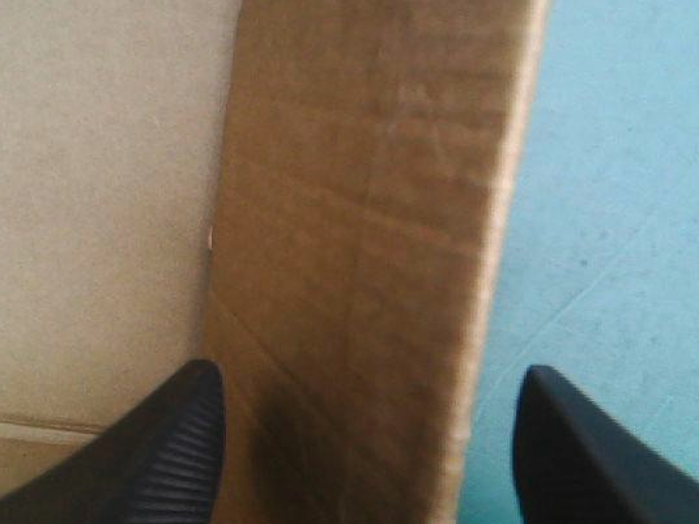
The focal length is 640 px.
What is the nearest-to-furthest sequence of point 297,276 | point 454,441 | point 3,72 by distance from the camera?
point 454,441, point 297,276, point 3,72

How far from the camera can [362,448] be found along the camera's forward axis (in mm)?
96

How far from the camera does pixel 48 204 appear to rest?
0.169m

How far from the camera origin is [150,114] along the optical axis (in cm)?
16.7

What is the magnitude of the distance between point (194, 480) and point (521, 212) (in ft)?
0.375

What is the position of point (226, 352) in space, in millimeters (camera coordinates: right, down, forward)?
(-29, 21, 155)

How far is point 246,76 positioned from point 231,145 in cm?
1.8

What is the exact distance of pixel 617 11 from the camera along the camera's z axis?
17.0 cm

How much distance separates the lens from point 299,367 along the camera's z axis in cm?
11.7

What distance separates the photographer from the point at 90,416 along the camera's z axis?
0.180 metres

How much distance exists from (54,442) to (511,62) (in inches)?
6.40

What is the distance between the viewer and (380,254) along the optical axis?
9.5 cm

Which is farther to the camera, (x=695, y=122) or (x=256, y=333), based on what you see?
(x=695, y=122)

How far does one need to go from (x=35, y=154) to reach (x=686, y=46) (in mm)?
174

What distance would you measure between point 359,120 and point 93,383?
0.118 metres

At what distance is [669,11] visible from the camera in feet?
0.559

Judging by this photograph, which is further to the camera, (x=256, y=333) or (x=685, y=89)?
(x=685, y=89)

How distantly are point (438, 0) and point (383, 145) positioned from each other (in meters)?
0.021

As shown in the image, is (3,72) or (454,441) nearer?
(454,441)

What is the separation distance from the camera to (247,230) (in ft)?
0.479

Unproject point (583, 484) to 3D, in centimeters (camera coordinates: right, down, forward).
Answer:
(3.2, 3.1, 9.0)

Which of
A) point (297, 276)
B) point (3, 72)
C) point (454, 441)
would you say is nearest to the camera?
point (454, 441)

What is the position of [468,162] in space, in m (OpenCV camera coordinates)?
(0.015, -0.012, 0.079)
